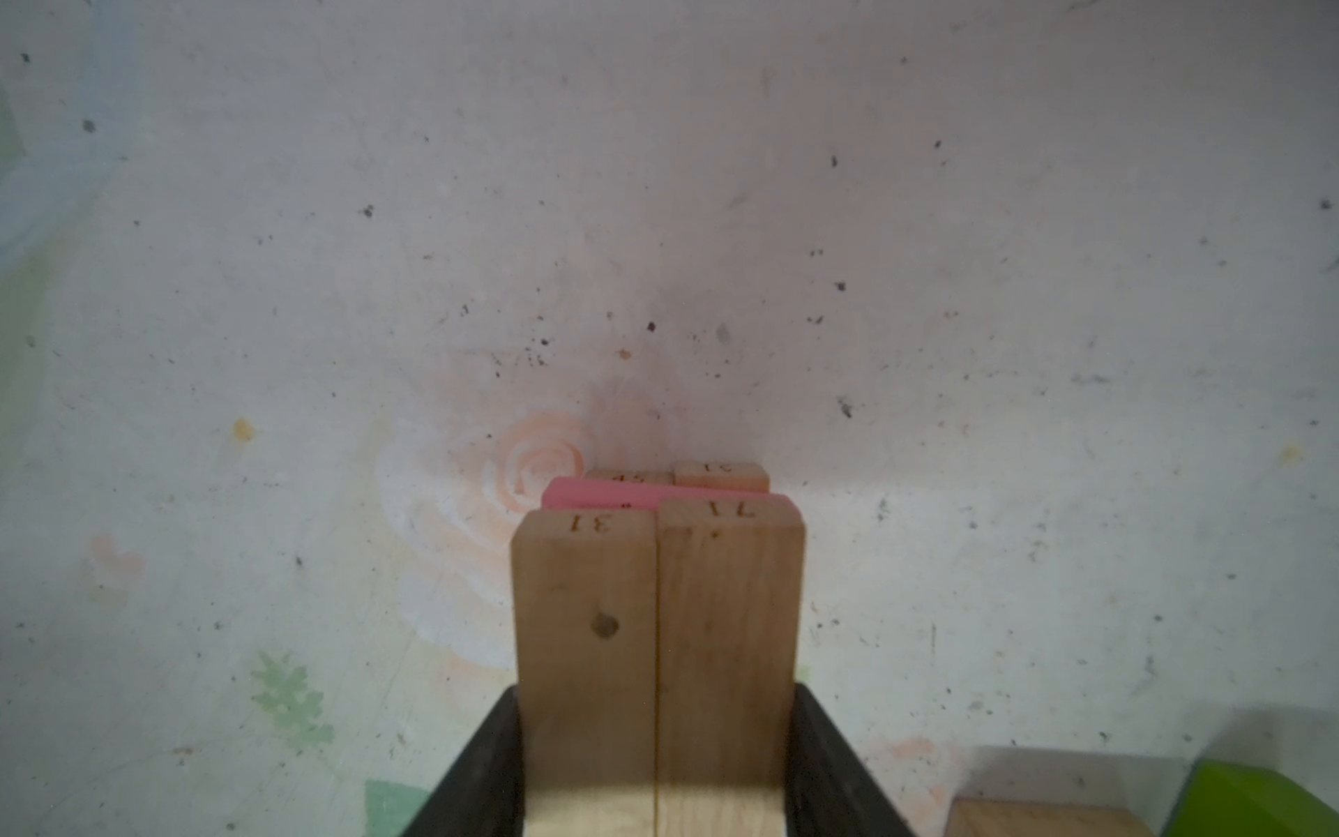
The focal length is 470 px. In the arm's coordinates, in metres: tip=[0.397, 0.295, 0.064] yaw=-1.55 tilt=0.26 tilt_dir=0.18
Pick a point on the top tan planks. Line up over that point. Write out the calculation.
Top tan planks: pixel (656, 616)
Where the gripper would land: (650, 713)
Error right in the image ≈ 0.002 m
Error up in the image ≈ 0.026 m
Image right, in the arm's axes = (cos(yaw), sin(yaw)) = (cos(-1.55), sin(-1.55)) = (0.021, -1.000)
Image up, in the arm's axes = (-sin(yaw), cos(yaw)) = (1.000, 0.021)
Move = error right × image right + error up × image up = 0.002 × (0.021, -1.000) + 0.026 × (1.000, 0.021) = (0.026, -0.001) m
Target = tip + move = (0.397, 0.295) + (0.026, -0.001) = (0.423, 0.294) m
Distance to move = √(0.026² + (-0.001)²) = 0.026 m
Already lined up (within 0.02 m)? 0.026 ≥ 0.02, so no
